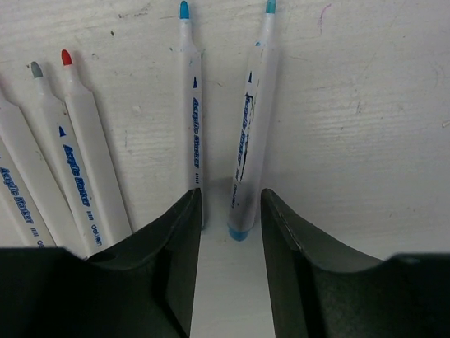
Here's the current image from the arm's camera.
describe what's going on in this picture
several white markers with colored tips are lying on a pale, scuffed surface. a dark two-fingered gripper reaches in from the bottom, with its fingertips near one of the markers. the rest of the surface on the right is mostly empty.
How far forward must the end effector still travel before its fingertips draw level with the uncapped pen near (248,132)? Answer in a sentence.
In the pointing direction, the distance still to close between the jaws and the uncapped pen near (248,132) is 1.5 centimeters.
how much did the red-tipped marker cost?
i can't tell what it cost from the photo.
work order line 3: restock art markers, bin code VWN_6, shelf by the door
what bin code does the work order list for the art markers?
the work order lists bin code VWN_6 for the art markers.
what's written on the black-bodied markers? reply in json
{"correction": "the markers have white bodies, not black", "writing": "blue lettering that's hard to read"}
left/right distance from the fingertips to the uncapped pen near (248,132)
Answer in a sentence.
The left/right gap between the gripper fingers and the uncapped pen near (248,132) measures 0.8 centimeters to the right.
